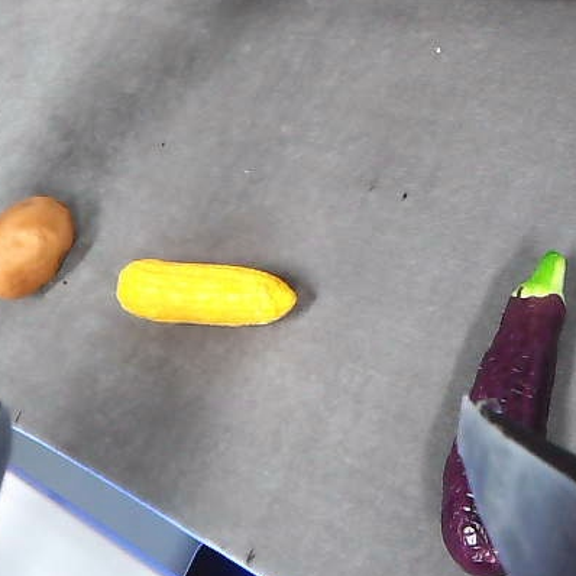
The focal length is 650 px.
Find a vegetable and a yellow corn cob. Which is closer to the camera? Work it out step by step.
Vegetable: pixel (517, 365), depth ≈ 33.9 cm
Yellow corn cob: pixel (157, 290), depth ≈ 44.1 cm
Depths: 33.9 < 44.1
Closer: vegetable
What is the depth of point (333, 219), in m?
0.452
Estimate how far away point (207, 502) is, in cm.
41.6
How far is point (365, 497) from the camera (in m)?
0.378
